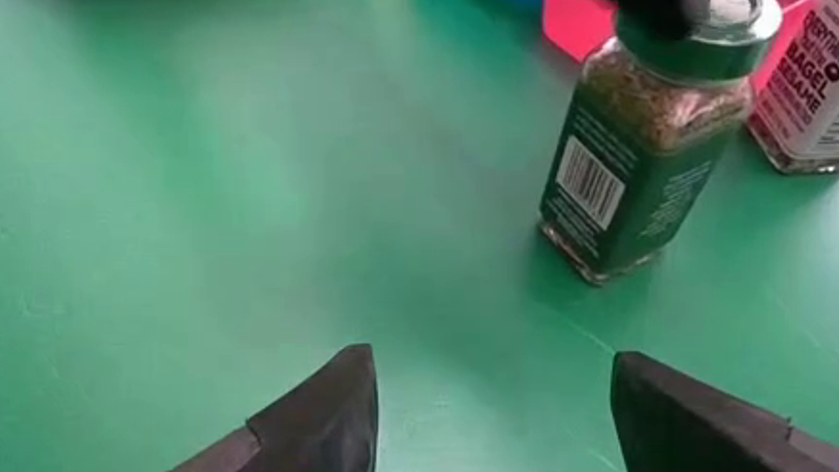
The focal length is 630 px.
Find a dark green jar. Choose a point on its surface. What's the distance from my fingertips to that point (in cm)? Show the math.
Where the fingertips would meet: at (505, 372), depth ≈ 10.9 cm
Dark green jar: at (661, 100), depth ≈ 18.3 cm
Forward = object depth - fingertip depth = 18.3 - 10.9 = 7.4 cm
Right of the fingertips ≈ 5.3 cm
Down from the fingertips ≈ -6.7 cm
Straight-line distance = √(forward² + right² + down²) = √(7.4² + 5.3² + (-6.7)²) = 11.3 cm
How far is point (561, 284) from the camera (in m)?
0.246
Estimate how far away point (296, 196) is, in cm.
26.3
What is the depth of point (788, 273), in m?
0.259
